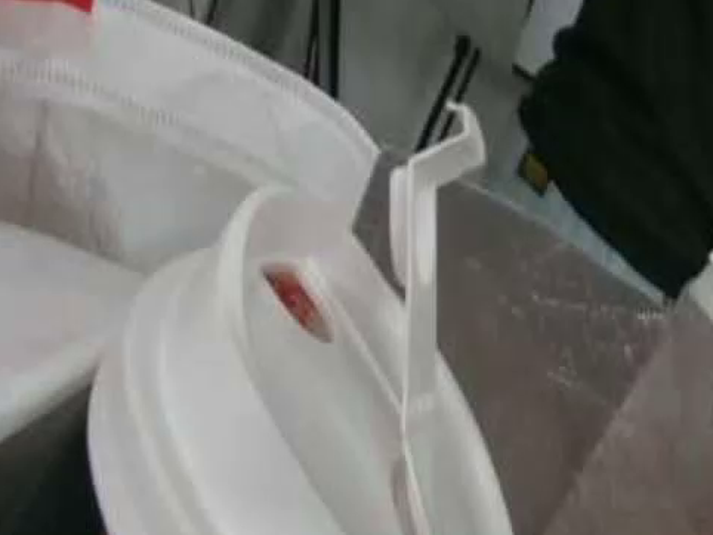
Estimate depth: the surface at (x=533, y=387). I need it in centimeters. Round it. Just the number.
21
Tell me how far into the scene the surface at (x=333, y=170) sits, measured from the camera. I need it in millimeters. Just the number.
207
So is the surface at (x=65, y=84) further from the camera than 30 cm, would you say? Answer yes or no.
No.
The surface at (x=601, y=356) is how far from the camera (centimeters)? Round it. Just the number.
21
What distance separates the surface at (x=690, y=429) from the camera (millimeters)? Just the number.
188
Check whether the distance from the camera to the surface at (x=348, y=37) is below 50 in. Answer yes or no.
No.
